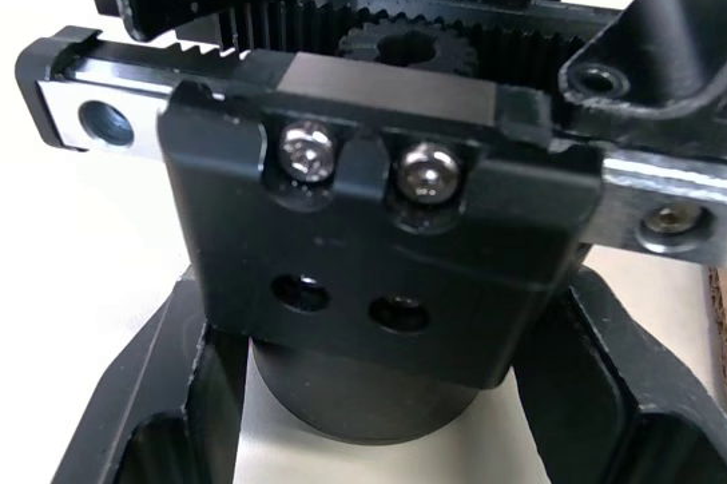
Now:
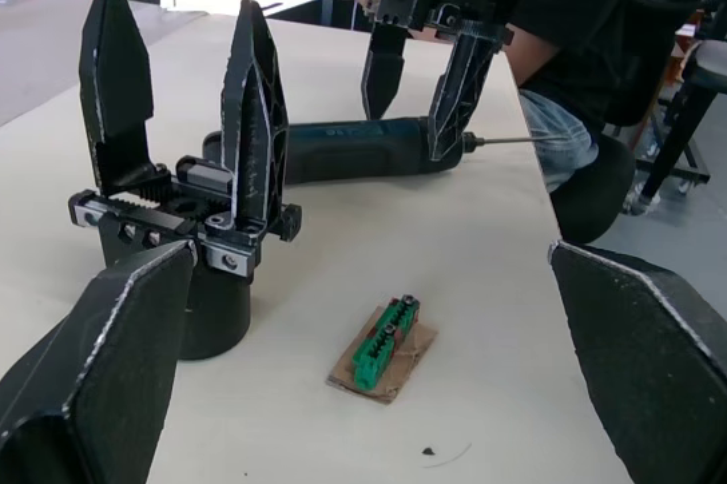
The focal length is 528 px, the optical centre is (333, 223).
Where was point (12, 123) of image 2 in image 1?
out of view
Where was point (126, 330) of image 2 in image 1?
on the gripper
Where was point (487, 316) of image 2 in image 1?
out of view
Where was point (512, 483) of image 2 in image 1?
out of view
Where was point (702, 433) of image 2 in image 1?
on the gripper
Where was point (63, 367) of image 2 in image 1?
on the gripper
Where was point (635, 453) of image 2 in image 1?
on the gripper
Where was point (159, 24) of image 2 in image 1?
out of view
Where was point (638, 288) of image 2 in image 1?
on the gripper
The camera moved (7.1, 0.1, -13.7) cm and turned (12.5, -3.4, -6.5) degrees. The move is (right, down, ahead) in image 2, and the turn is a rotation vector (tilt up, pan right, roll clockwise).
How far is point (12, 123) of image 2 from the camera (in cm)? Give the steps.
Same point in image 1: out of view, so can't triangulate
Depth: about 38.3 cm
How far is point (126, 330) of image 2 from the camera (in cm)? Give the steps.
Same point in image 1: it moves with the camera, so can't triangulate
Depth: about 7.0 cm
